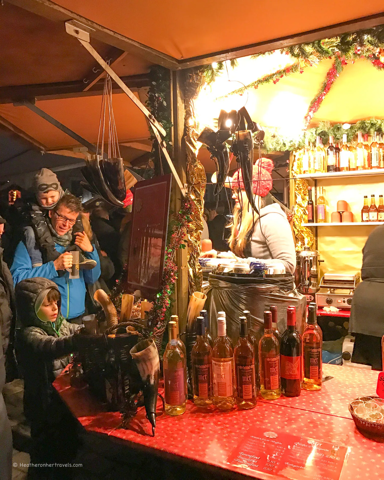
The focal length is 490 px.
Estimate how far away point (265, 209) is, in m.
2.402
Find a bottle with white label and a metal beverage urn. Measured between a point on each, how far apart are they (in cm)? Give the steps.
Bottle with white label: pixel (223, 369), depth ≈ 167.6 cm
Metal beverage urn: pixel (307, 272), depth ≈ 371.2 cm
Gap across the image ≈ 79.0 cm
Depth gap = 371.2 − 167.6 = 203.6 cm
Distance = √(gap across the image² + depth gap²) = √(79.0² + 203.6²) = 218.4 cm
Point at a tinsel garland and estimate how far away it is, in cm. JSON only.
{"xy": [171, 265], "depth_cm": 189.1}
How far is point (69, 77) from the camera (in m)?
1.916
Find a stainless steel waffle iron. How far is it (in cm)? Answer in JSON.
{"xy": [337, 290], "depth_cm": 363.9}
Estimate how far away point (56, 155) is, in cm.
185.9
